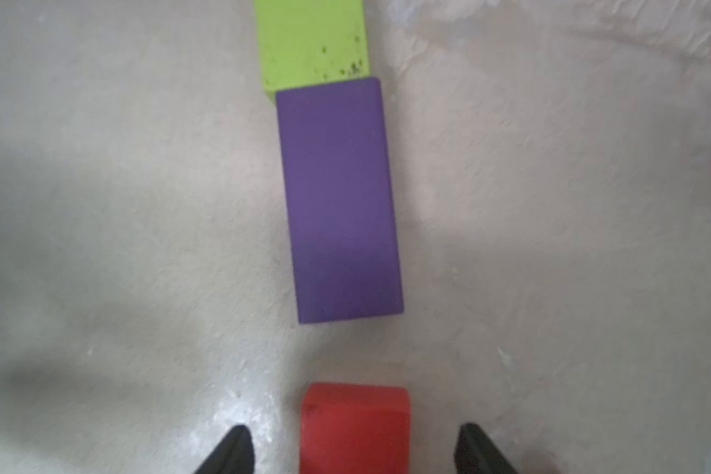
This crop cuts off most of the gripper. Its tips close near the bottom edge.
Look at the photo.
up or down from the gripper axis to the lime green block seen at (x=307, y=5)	Up.
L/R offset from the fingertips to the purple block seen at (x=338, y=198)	Left 0.005 metres.
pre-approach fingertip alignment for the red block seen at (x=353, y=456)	Left 0.001 metres, then down 0.004 metres.
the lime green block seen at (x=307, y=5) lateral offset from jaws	Left 0.014 metres.
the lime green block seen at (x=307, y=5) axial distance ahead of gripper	0.054 metres.
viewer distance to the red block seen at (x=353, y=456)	0.099 metres.
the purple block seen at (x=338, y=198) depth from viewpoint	0.100 metres.
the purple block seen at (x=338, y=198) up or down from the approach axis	Up.
